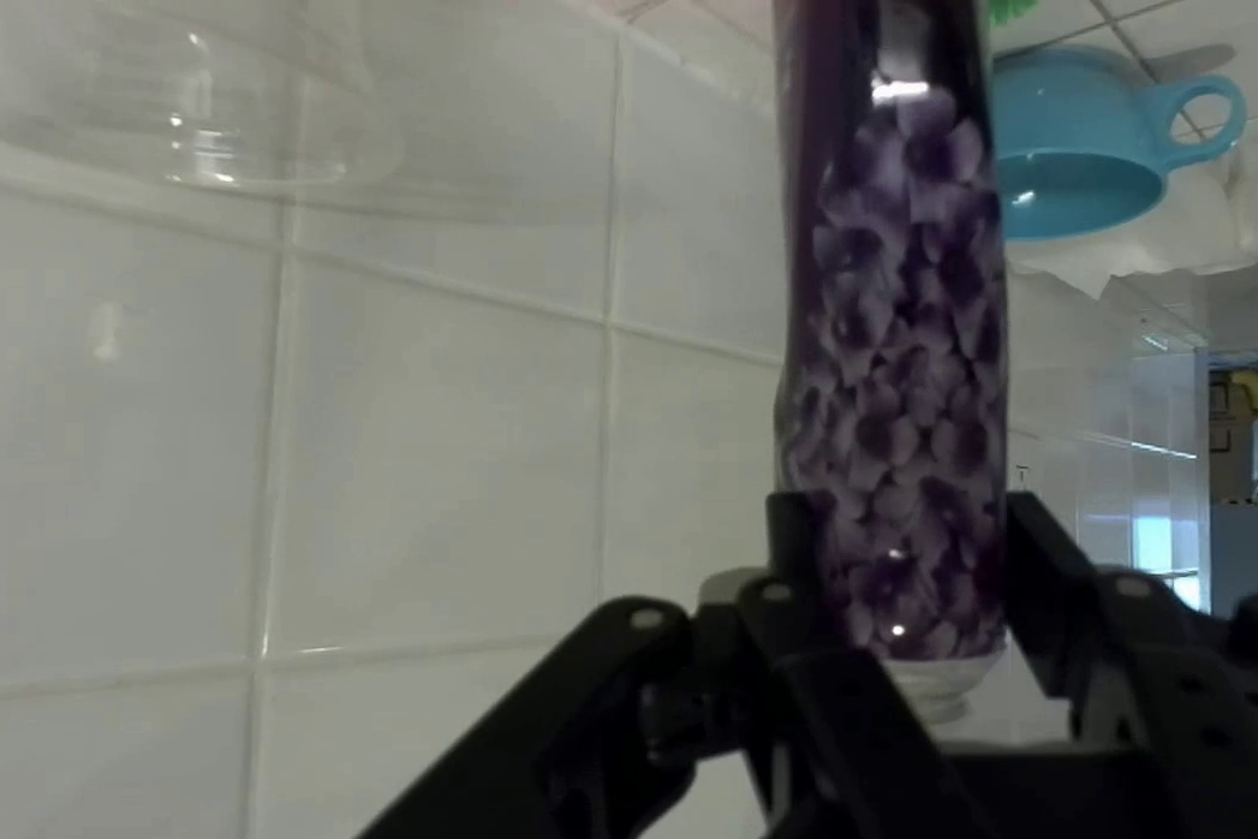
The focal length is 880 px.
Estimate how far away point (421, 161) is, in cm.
26.5
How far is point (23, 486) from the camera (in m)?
0.195
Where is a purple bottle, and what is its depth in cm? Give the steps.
Position in the image: (889, 404)
Edge pixels: (786, 360), (1006, 360)
Apparent size = 1006 - 786 = 220 px
Real size ≈ 3.9 cm
Depth = focal length × real size / apparent size = 880 × 3.9 / 220 = 15.6 cm
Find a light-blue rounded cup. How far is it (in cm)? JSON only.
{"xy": [1087, 152], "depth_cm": 30.4}
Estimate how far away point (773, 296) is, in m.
0.389
